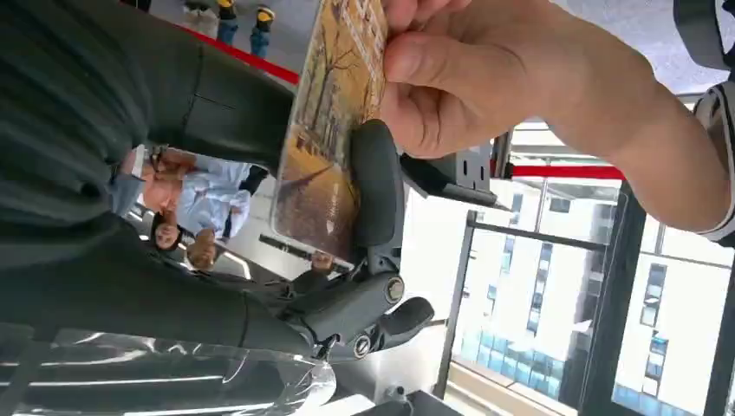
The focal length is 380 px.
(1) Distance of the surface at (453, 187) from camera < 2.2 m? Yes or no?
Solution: Yes
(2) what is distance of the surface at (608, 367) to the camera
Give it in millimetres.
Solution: 2510 mm
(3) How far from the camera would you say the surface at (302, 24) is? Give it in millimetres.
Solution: 2501 mm
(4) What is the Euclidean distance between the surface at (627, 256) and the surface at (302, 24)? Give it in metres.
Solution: 2.729 m
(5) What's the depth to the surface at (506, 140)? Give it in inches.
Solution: 59.8 in
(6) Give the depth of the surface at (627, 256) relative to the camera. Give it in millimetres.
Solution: 2580 mm
